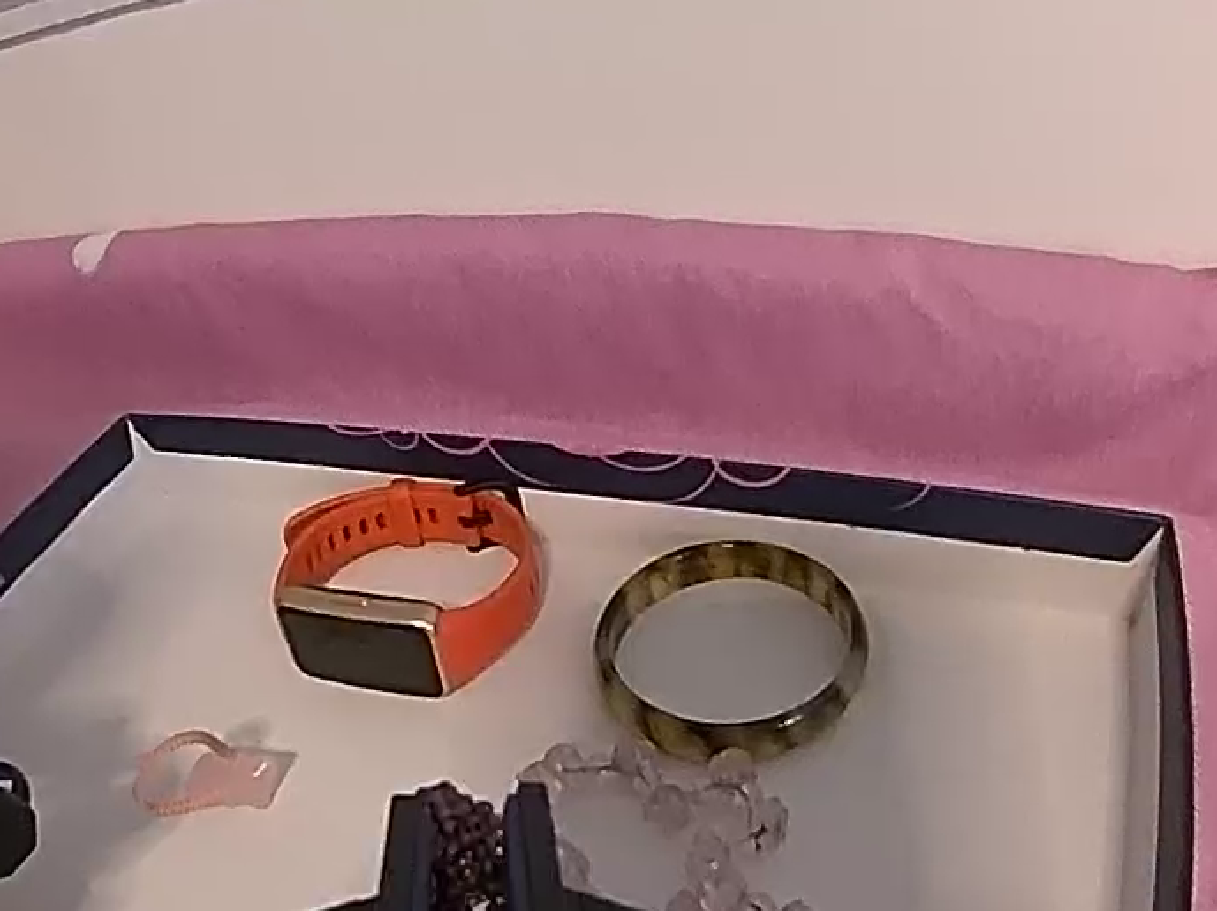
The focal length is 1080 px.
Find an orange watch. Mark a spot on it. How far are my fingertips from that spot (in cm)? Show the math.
Where the fingertips would meet: at (466, 859), depth ≈ 12.9 cm
Orange watch: at (377, 643), depth ≈ 24.7 cm
Ahead = object depth - fingertip depth = 24.7 - 12.9 = 11.8 cm
Right of the fingertips ≈ -2.0 cm
Down from the fingertips ≈ -1.8 cm
Straight-line distance = sqrt(ahead^2 + right^2 + down^2) = sqrt(11.8^2 + (-2.0)^2 + (-1.8)^2) = 12.1 cm
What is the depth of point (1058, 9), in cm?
22.7
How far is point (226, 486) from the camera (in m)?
0.33
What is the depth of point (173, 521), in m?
0.33
